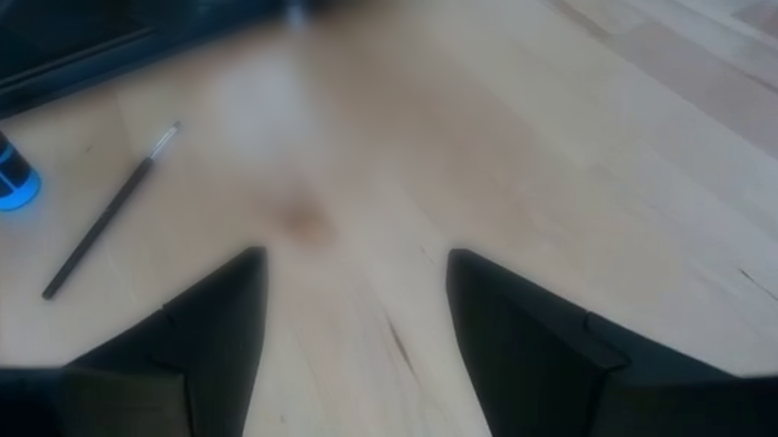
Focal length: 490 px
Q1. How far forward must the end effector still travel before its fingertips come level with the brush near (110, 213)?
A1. 7.0 in

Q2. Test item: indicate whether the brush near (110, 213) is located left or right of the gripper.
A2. Left

